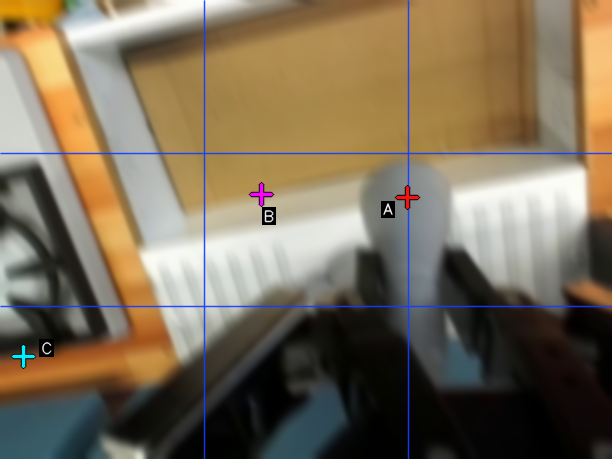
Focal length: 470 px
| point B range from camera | 43.5cm |
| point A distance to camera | 16.9cm |
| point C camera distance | 41.0cm |
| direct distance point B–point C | 24.2cm |
